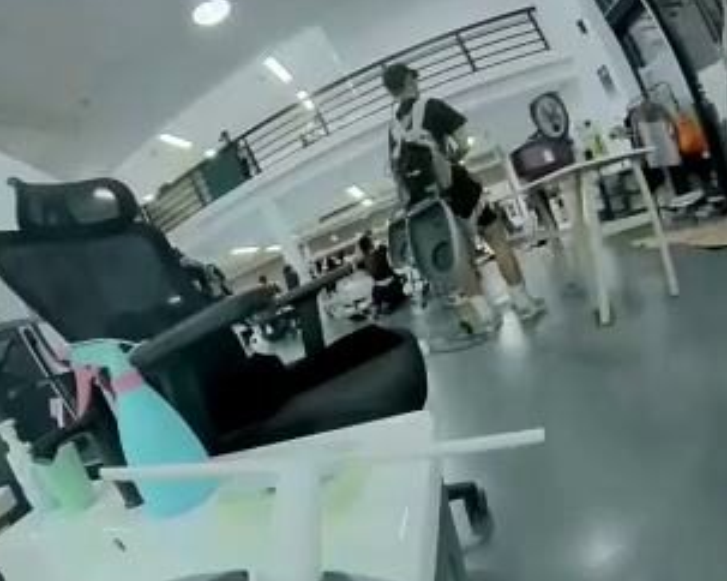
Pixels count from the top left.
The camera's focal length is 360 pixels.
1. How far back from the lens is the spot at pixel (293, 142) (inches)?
225.6
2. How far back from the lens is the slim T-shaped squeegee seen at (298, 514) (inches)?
4.1
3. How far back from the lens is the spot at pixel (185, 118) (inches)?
223.3
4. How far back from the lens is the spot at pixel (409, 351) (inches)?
27.4
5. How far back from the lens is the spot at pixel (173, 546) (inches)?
8.9
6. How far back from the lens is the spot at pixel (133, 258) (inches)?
31.3
